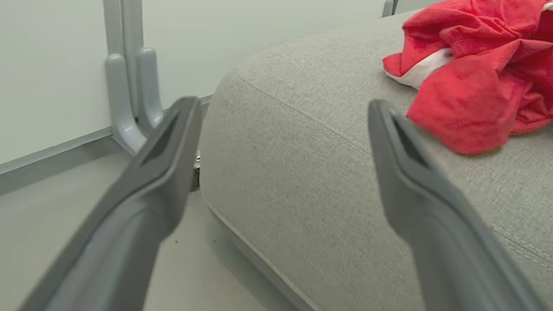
The z-distance from the camera to the point at 37,254 is 27.1 inches.
The point at 293,91 lies at roughly 20.3 inches from the camera.
The camera is separated from the point at 13,21 by 24.9 inches.
The direct distance between the point at 13,21 and the point at 442,28 works out to 25.1 inches.
Of the point at 543,98 and the point at 73,21, the camera is farther from the point at 73,21.
The photo places the point at 442,28 at a depth of 18.3 inches.
The point at 176,285 sits 26.6 inches from the camera.
